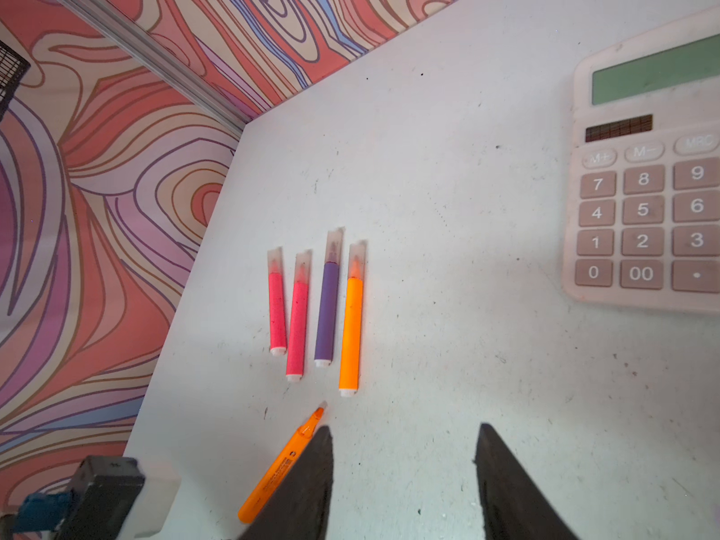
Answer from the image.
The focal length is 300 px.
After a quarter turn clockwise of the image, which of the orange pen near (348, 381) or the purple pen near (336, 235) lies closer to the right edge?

the purple pen

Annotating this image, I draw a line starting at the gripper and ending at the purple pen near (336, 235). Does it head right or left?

left

